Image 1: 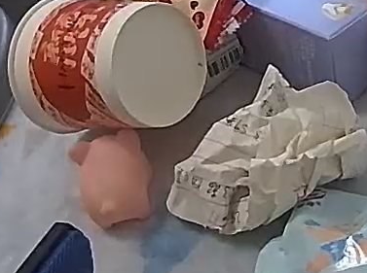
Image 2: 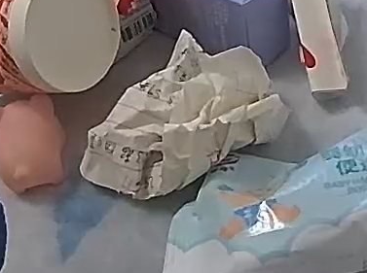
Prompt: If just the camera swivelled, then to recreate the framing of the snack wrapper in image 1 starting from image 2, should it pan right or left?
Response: left

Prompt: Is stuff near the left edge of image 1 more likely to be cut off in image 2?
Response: yes

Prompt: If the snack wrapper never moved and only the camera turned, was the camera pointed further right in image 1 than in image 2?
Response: no

